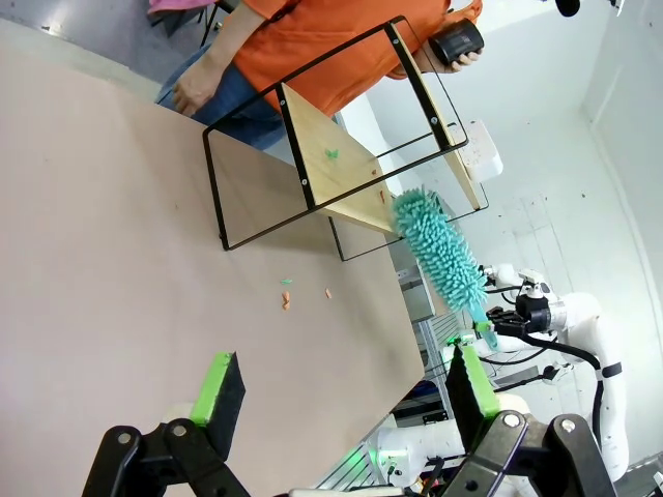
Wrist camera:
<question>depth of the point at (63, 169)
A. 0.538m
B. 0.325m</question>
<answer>B. 0.325m</answer>
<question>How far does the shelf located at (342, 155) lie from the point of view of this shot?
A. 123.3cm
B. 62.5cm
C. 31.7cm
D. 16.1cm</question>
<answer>B. 62.5cm</answer>
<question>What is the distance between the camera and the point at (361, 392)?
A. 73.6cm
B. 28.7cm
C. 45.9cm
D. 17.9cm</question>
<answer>A. 73.6cm</answer>
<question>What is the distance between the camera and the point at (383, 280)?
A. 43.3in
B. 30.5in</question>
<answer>A. 43.3in</answer>
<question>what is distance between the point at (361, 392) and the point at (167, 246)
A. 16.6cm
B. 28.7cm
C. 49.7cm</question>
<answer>C. 49.7cm</answer>
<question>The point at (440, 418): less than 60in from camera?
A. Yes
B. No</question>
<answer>B. No</answer>
